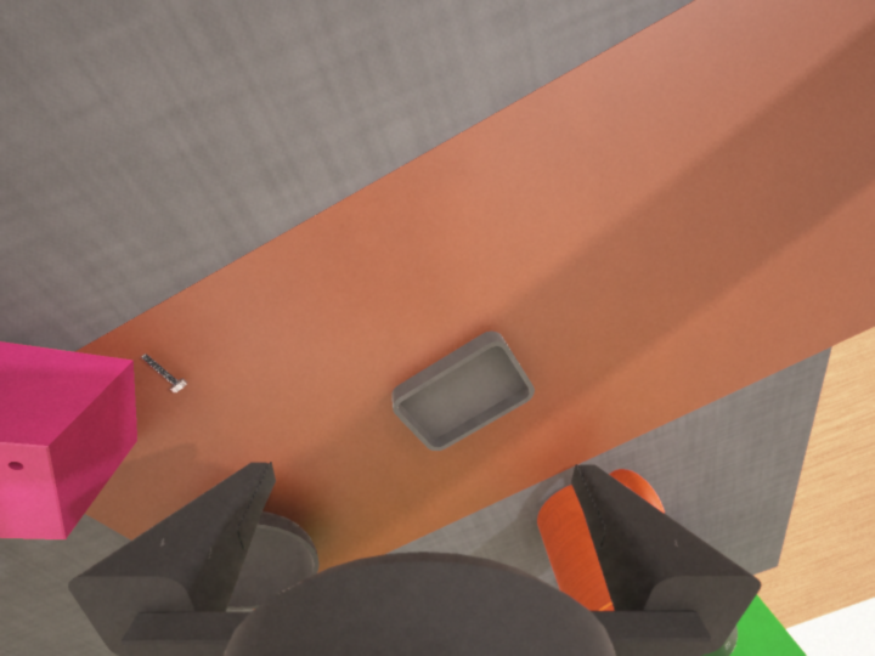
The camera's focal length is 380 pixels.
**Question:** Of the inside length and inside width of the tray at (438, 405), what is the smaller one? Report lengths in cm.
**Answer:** around 4.2 centimetres

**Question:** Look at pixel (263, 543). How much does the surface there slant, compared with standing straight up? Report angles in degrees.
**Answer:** around 90 deg

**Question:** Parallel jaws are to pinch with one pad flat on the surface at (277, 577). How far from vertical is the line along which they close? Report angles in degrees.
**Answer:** around 47 deg

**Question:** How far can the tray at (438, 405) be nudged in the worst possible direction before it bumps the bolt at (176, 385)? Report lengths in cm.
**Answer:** around 10.0 centimetres

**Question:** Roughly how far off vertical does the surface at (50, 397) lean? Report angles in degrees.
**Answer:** around 0 deg

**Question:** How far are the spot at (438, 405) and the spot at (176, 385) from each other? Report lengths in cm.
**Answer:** around 13.0 centimetres

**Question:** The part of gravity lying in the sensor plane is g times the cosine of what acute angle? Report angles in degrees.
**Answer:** around 60 deg

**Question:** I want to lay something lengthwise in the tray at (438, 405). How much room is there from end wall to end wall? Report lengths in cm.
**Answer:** around 6.5 centimetres

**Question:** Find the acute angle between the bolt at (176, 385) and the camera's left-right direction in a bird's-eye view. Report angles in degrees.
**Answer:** around 62 deg

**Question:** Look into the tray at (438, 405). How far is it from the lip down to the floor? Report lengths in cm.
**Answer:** around 0.8 centimetres

